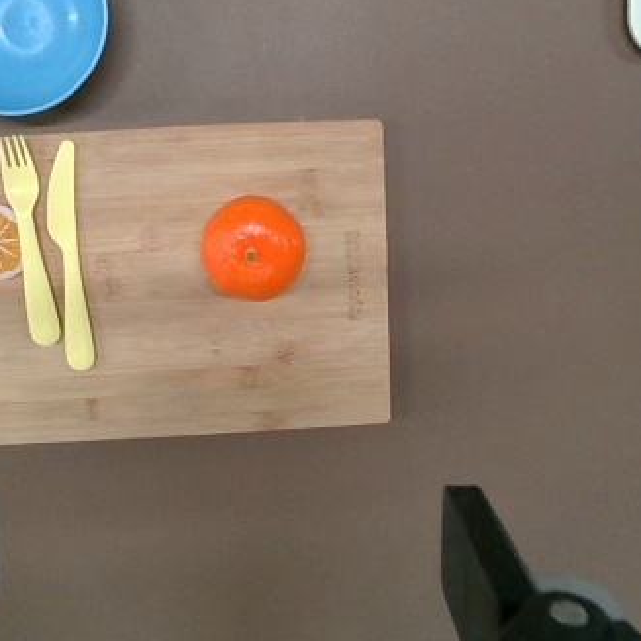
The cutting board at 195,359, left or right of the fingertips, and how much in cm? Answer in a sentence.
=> The side offset from the fingertips to the cutting board at 195,359 works out to 4.7 cm to the left.
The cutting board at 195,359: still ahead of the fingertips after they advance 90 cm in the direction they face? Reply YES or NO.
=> NO
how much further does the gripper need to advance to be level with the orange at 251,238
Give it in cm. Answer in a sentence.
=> The fingertips would draw level with the orange at 251,238 after a forward move of 35.4 cm.
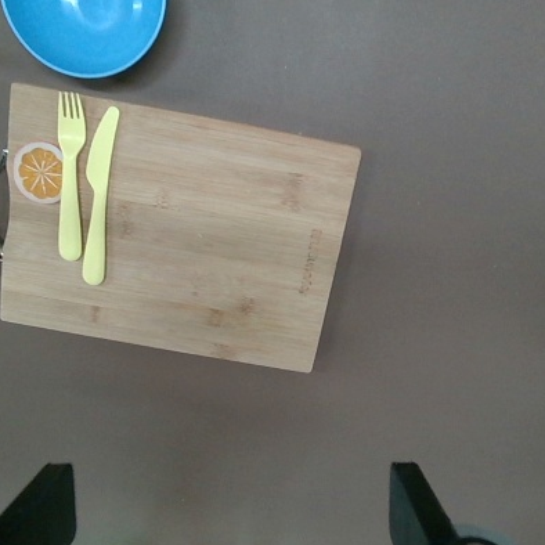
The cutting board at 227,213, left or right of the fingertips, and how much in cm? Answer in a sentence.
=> The side offset from the fingertips to the cutting board at 227,213 works out to 2.9 cm to the left.
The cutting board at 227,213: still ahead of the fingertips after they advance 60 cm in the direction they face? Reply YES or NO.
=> NO
